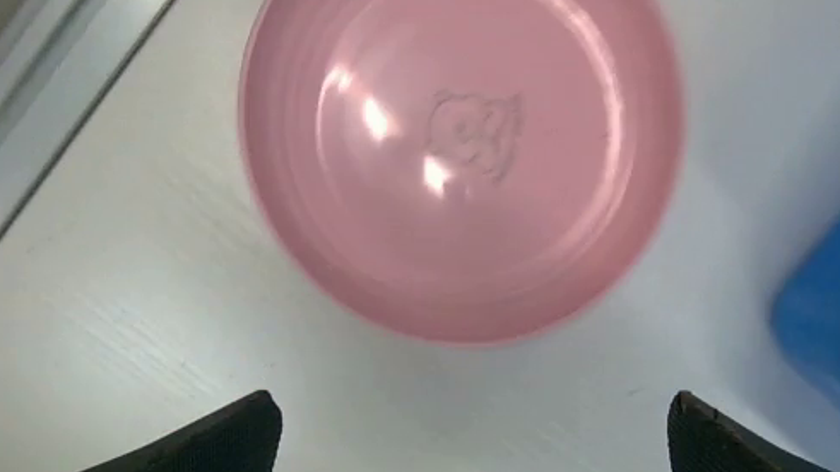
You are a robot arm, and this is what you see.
1. Please estimate how far the pink plate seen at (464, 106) lies ahead of the gripper tips along its pointing axis.
20.5 cm
2. Relative to the hand, does the pink plate fall on the left or right?
left
